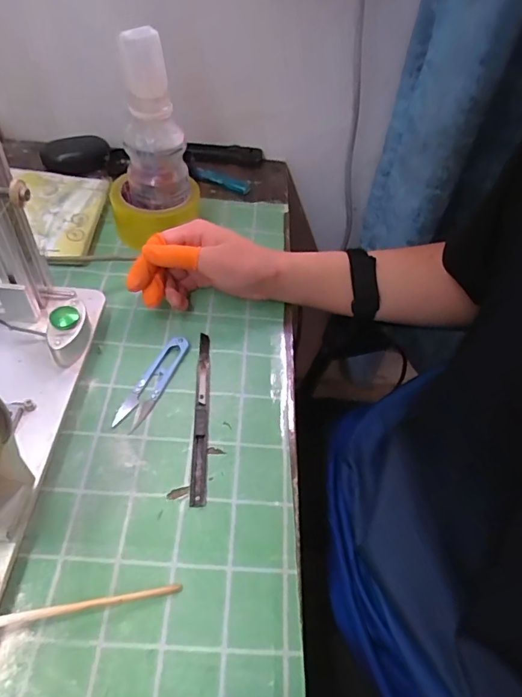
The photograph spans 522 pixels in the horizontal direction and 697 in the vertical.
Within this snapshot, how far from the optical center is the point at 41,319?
1.391 feet

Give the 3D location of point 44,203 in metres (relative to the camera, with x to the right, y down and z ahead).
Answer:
(-0.246, -0.165, 0.532)

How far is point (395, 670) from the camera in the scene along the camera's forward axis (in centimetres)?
35.0

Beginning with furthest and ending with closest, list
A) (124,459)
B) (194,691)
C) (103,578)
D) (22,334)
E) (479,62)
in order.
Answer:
(479,62) > (22,334) > (124,459) > (103,578) > (194,691)

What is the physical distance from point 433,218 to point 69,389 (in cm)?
47.4

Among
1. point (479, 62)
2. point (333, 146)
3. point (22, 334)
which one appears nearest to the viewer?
point (22, 334)

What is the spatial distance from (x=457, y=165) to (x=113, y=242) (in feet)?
1.322

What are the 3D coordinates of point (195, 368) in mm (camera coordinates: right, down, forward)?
(-60, 18, 430)

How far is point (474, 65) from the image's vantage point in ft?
1.530

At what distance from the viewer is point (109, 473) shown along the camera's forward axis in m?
0.358

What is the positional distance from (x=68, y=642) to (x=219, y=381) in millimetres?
217

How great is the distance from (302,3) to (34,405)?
19.35 inches

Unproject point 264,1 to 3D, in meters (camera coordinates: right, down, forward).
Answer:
(0.004, -0.369, 0.500)

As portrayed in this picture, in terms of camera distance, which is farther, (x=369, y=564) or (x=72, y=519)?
(x=369, y=564)

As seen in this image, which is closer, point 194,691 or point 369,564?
point 194,691

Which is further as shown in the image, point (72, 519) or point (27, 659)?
point (72, 519)

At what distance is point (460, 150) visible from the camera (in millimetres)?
526

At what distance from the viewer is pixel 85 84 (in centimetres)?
73.6

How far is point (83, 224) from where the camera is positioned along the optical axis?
1.695ft

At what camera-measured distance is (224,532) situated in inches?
13.31

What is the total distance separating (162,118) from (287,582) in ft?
1.350

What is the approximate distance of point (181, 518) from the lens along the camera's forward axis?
34.1 centimetres

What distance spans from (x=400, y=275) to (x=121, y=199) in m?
0.308
